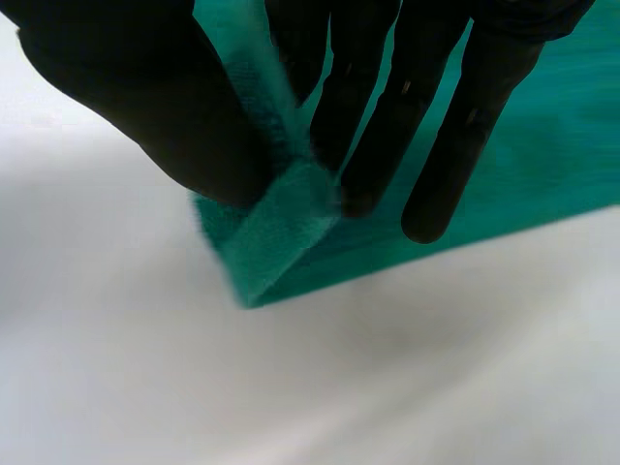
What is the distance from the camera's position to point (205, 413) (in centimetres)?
17.2

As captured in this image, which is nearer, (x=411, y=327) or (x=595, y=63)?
(x=411, y=327)

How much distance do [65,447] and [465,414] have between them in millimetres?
184

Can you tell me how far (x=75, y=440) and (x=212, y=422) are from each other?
5.8cm

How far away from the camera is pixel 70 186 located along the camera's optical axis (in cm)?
19.2

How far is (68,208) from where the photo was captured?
7.45 inches

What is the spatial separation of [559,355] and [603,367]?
0.087ft

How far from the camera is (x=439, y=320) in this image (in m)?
0.20

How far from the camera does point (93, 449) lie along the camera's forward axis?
16.2cm

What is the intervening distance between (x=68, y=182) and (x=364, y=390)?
7.11 inches

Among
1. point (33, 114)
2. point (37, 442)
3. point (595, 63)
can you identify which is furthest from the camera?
point (595, 63)

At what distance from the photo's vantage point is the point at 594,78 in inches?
9.29

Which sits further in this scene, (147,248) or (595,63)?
(595,63)

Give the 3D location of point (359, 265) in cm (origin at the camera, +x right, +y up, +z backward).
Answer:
(2.7, -1.9, -19.7)

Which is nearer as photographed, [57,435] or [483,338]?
[57,435]

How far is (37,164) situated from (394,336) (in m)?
0.20

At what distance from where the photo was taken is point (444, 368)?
19.1 cm

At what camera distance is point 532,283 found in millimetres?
210

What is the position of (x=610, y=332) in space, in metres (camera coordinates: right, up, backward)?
(0.170, -0.058, -0.211)

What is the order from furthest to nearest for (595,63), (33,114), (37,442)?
(595,63) > (33,114) > (37,442)

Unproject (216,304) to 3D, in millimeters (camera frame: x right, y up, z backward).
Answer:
(-43, -36, -184)

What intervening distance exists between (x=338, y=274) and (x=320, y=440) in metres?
0.08

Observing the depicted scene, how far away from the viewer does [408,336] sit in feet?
0.63
